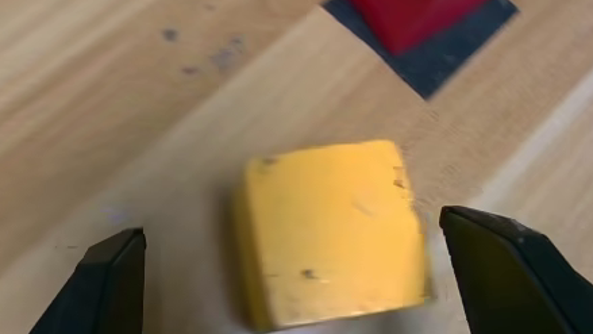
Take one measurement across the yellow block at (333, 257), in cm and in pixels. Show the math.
Physical span ≈ 3.9 cm
Endpoints: (315, 149), (343, 316)
Apparent span = √((343 - 315)² + (316 - 149)²) = 169 px
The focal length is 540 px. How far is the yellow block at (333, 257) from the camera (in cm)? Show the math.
Depth = focal length × physical span / apparent span = 540 × 3.9 / 169 = 12.5 cm
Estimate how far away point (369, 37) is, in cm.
17.4
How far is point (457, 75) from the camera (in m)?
0.174
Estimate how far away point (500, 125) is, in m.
0.171
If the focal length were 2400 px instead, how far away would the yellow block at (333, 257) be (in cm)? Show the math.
Depth = focal length × physical span / apparent span = 2400 × 3.9 / 169 = 55.4 cm
